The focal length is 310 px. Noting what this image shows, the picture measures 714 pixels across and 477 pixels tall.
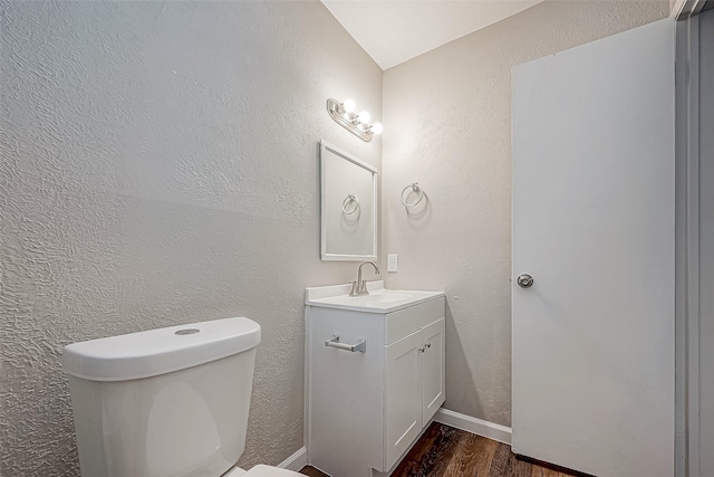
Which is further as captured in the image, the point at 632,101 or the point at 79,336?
the point at 632,101

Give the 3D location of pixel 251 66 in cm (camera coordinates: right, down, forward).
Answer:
(-43, -70, 126)

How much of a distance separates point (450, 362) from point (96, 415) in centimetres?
165

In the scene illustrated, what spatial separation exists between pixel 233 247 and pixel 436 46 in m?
1.74

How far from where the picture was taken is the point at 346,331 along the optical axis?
1.33m

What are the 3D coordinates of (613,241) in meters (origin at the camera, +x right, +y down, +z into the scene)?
(1.09, 0.01, 1.32)

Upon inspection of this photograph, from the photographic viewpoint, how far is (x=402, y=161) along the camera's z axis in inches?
80.3

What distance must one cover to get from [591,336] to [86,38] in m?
2.06

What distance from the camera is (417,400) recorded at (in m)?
1.49

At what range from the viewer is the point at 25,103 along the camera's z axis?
0.72 meters

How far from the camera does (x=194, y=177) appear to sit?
3.49ft

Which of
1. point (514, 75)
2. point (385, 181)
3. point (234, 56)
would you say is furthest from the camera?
point (385, 181)

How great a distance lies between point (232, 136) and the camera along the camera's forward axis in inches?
46.6

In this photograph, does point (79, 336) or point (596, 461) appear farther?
point (596, 461)

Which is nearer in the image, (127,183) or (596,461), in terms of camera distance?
(127,183)

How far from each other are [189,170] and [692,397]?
2.04m

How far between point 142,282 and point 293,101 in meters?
0.99

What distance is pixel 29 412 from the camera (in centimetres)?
73

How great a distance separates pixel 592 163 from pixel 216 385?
5.49 feet

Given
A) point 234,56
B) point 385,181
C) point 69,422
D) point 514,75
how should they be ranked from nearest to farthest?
point 69,422 → point 234,56 → point 514,75 → point 385,181

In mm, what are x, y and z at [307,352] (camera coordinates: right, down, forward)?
(-233, 534, 1453)

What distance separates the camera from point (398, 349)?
4.30 feet

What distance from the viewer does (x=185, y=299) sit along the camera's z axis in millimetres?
1024
